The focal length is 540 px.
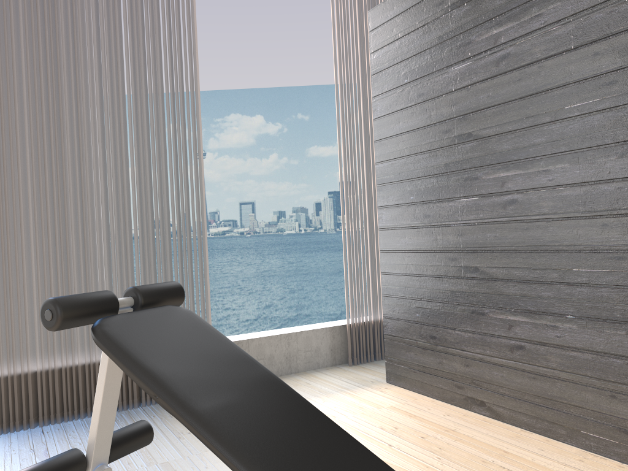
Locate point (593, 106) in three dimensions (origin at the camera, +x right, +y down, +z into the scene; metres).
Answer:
(1.02, -0.47, 1.98)

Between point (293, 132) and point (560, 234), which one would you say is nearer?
point (560, 234)

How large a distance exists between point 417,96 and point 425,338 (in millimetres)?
1250

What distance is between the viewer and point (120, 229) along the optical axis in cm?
290

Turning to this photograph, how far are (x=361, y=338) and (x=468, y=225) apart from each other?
1.36 meters

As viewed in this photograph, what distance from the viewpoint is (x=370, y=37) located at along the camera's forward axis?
312 centimetres

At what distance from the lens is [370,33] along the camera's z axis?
3118 millimetres

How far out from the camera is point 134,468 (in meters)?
2.11

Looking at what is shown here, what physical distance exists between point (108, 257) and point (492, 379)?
6.53 feet

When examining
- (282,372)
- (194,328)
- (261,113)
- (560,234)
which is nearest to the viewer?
(194,328)

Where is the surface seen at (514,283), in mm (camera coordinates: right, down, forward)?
(854, 203, 2319)

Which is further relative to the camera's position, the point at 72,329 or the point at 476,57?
the point at 72,329

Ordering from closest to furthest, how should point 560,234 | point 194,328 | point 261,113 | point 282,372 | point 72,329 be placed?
1. point 194,328
2. point 560,234
3. point 72,329
4. point 282,372
5. point 261,113

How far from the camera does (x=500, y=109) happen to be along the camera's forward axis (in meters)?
2.34

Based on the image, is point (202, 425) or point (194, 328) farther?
point (194, 328)

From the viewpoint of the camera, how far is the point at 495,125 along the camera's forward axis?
2369 millimetres

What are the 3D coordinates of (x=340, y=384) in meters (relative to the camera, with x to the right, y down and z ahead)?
(0.15, 0.86, 3.14)

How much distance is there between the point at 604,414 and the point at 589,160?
0.93 metres

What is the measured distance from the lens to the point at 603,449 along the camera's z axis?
2004mm

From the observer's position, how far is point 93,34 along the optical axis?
2.82 metres

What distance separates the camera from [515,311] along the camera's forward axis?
2326mm

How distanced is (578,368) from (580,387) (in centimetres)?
7

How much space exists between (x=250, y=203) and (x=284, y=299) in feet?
19.9
